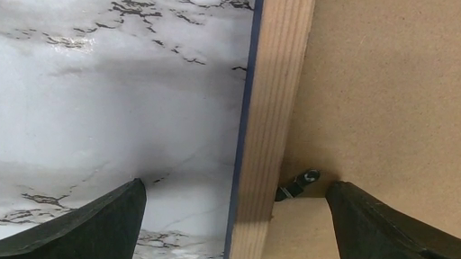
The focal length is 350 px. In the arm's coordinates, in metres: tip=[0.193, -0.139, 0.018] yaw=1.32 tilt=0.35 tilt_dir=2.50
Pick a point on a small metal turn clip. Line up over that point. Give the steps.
Small metal turn clip: at (298, 183)
Where the gripper would land: (240, 190)
Error right in the picture: about 0.025 m
Error up in the picture: about 0.001 m
Picture right, in the arm's axes = (cos(yaw), sin(yaw)) = (cos(1.32), sin(1.32)) = (0.248, 0.969)
Picture up, in the arm's axes = (-sin(yaw), cos(yaw)) = (-0.969, 0.248)
Move = error right * picture right + error up * picture up = 0.025 * (0.248, 0.969) + 0.001 * (-0.969, 0.248) = (0.005, 0.024) m
New position = tip + move = (0.193, -0.139) + (0.005, 0.024) = (0.198, -0.115) m
Distance to move = sqrt(0.005^2 + 0.024^2) = 0.025 m
Lined up before the move (within 0.02 m)? 0.025 >= 0.02, so no
